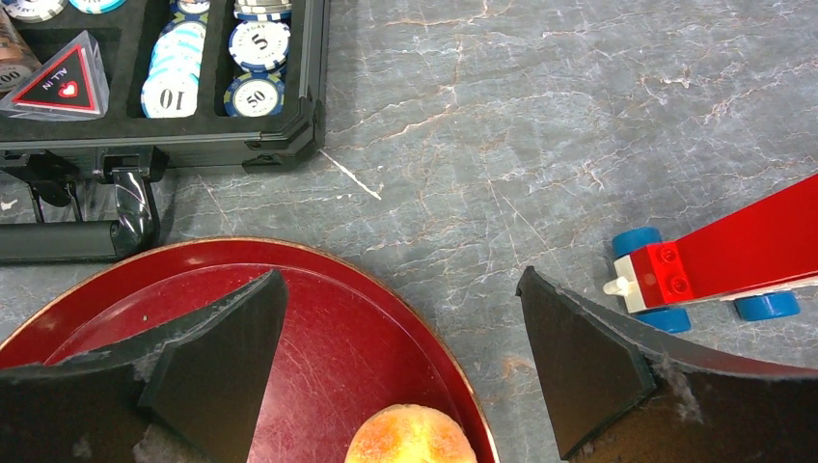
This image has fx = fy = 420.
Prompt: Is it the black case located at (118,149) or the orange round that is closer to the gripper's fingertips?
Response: the orange round

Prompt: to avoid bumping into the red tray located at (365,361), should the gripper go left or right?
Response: right

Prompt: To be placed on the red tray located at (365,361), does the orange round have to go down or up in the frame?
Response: up

